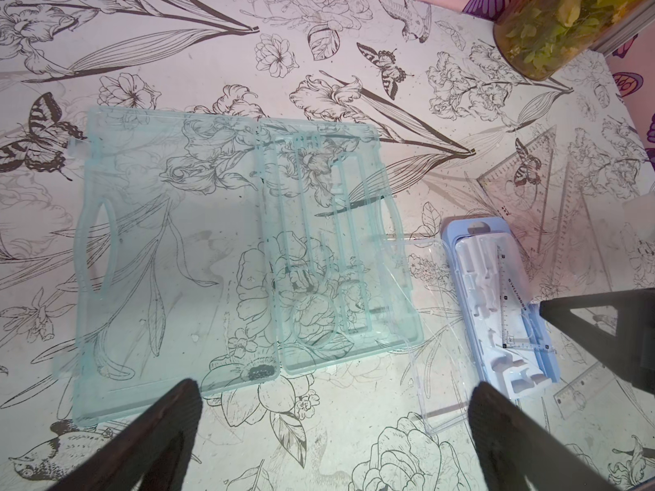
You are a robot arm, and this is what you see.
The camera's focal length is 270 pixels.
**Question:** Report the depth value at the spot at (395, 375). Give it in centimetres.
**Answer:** 28.2 centimetres

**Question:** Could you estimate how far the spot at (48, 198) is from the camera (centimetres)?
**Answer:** 24.8 centimetres

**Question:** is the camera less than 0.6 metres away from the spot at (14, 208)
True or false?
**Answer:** true

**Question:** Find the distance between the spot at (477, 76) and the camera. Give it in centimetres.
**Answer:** 45.3 centimetres

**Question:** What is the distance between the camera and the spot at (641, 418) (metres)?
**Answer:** 0.349 metres

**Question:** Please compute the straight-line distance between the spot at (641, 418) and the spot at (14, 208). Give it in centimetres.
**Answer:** 72.2 centimetres

